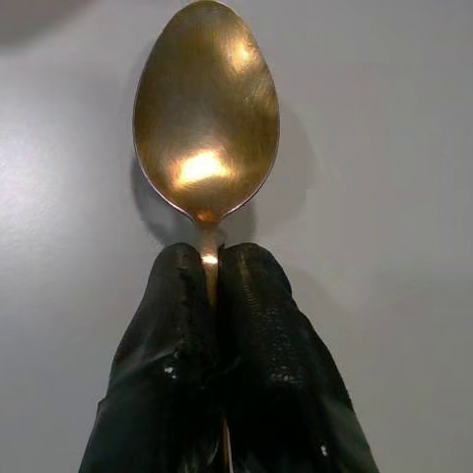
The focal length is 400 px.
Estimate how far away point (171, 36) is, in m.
0.109
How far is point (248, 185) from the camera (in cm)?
11.2
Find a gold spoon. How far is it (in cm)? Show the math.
Location: (205, 103)
Edge pixels: (133, 121), (267, 175)
Span in pixels = √((267 − 133)² + (175 − 121)²) = 144 px
Real span ≈ 3.9 cm
Distance from the camera = focal length × real span ÷ span in pixels = 400 × 3.9 ÷ 144 = 10.8 cm
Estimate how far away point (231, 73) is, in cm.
11.2
